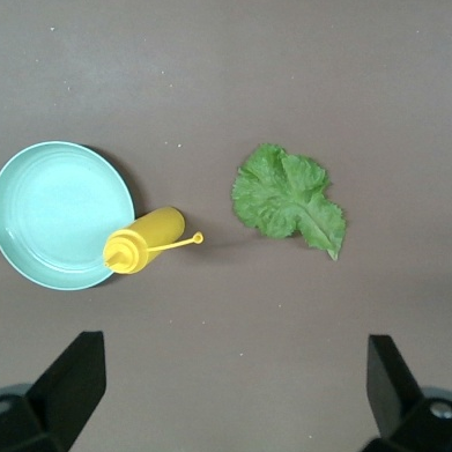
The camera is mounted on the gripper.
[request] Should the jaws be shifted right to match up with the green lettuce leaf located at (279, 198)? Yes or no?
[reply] Yes
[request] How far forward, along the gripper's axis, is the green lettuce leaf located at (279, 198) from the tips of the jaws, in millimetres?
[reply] 404 mm
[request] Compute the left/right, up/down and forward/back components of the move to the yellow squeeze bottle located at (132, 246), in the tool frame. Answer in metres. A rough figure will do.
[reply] 0.12 m left, 0.04 m down, 0.28 m forward
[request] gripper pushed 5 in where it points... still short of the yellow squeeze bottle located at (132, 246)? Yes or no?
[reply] Yes
